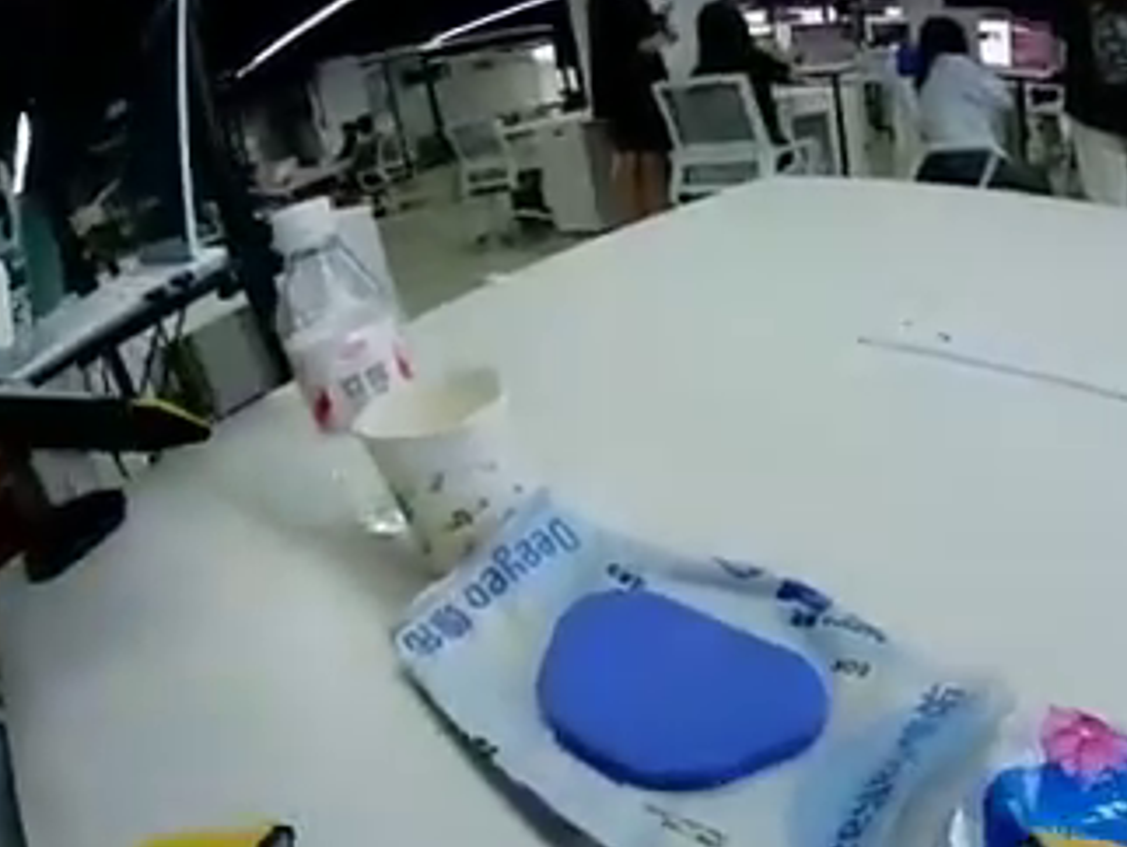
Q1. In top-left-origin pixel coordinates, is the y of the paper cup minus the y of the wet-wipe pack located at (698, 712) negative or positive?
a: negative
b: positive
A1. a

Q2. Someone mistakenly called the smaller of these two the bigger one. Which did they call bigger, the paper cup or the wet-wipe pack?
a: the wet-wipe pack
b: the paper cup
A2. b

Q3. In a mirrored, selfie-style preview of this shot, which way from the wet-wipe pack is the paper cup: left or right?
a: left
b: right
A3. b

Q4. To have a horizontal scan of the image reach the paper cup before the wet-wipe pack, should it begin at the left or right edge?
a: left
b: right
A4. a

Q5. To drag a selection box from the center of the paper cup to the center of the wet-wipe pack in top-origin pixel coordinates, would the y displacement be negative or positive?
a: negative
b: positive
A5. b

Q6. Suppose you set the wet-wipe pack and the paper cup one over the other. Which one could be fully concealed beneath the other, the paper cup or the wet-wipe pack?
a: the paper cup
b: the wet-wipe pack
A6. a

